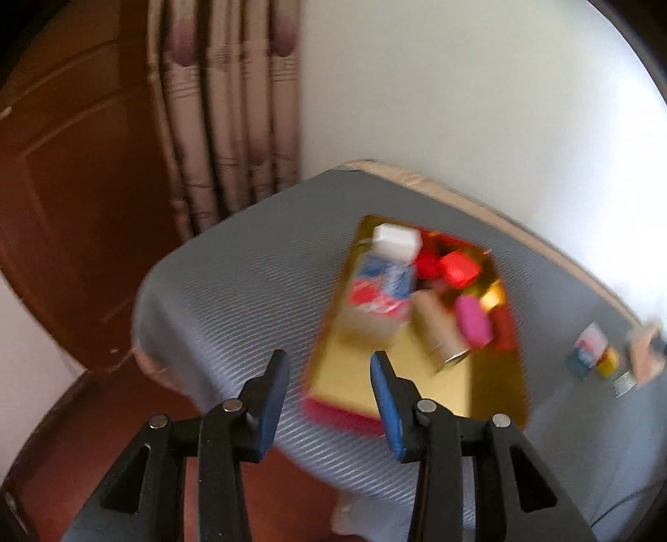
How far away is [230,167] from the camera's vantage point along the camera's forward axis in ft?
2.00

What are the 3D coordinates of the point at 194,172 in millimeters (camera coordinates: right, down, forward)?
(-340, -285, 532)

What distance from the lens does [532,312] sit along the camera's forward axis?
11.22 inches

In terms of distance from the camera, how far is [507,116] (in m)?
0.36

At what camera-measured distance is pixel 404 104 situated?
1.582 feet

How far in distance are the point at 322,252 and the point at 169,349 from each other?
10.31 inches

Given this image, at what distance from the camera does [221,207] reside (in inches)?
27.05

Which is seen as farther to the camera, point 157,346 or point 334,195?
point 334,195

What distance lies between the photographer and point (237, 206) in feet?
2.31

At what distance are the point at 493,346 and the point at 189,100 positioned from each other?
28.52 inches

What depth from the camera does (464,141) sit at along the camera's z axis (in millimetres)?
458

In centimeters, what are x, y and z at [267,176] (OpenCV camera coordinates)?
(-19.1, -33.3, 71.6)

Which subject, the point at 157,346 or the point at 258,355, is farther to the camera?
the point at 157,346

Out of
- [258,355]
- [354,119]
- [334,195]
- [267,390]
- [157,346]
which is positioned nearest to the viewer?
[267,390]

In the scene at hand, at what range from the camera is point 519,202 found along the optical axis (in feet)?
1.51

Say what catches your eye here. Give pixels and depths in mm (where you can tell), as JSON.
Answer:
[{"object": "curtain", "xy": [225, 113], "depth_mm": 497}, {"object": "gold-lined red box", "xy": [417, 375]}, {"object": "cardboard tube", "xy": [438, 329], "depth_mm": 231}, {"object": "pink block", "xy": [473, 321], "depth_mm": 249}]

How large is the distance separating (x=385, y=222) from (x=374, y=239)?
0.103 feet

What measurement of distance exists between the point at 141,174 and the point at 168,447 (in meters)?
0.74
